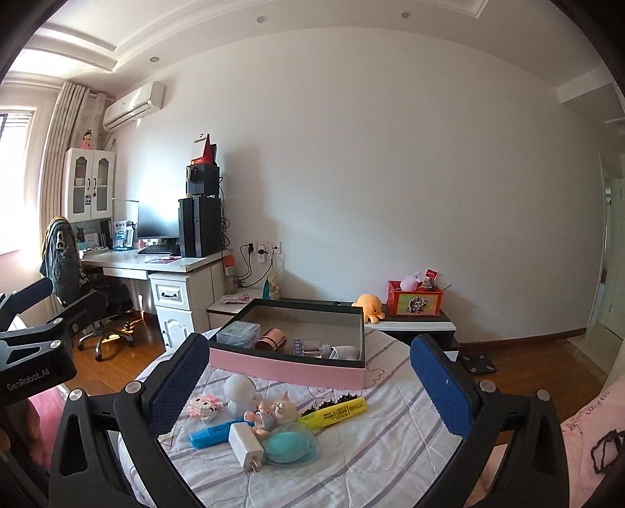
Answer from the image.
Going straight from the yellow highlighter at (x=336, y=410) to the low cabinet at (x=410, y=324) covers 1090 millimetres.
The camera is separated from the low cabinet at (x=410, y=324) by 1233 millimetres.
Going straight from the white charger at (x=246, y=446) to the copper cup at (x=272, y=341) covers 232 millimetres.
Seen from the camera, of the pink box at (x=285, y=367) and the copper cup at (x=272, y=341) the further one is the copper cup.
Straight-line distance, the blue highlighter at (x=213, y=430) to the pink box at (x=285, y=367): 161 millimetres.
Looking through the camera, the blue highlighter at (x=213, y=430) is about 243 millimetres away.
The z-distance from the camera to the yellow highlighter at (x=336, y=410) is 290 millimetres.
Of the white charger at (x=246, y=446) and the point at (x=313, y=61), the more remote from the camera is the point at (x=313, y=61).
